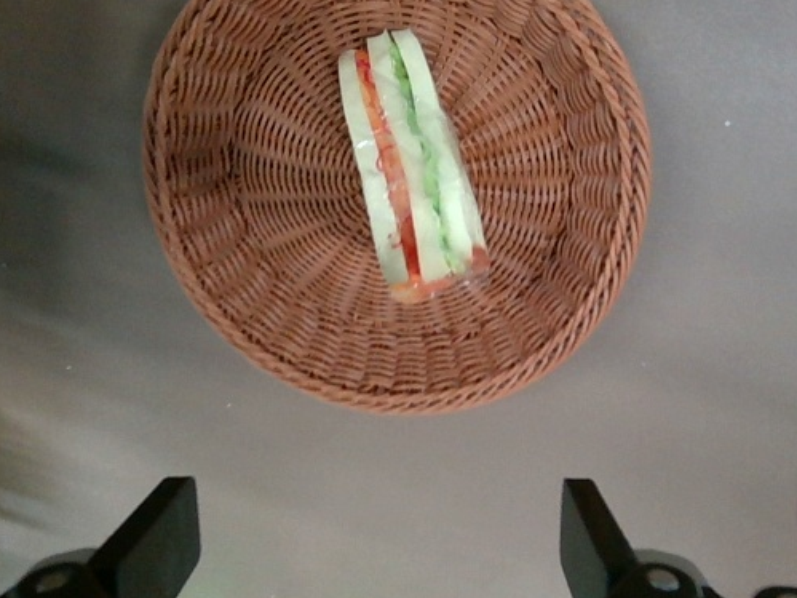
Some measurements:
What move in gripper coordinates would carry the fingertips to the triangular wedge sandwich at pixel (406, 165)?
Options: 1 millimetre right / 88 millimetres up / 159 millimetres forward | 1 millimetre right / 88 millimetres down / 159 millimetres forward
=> 1 millimetre right / 88 millimetres up / 159 millimetres forward
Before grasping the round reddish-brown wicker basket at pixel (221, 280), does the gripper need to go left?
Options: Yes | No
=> Yes
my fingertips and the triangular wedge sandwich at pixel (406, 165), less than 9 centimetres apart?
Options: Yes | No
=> No
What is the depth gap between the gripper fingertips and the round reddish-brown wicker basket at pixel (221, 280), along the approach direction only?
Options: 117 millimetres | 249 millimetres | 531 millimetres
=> 249 millimetres
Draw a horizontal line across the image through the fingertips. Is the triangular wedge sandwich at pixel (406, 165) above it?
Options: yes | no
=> yes
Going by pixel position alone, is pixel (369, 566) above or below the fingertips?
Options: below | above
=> below
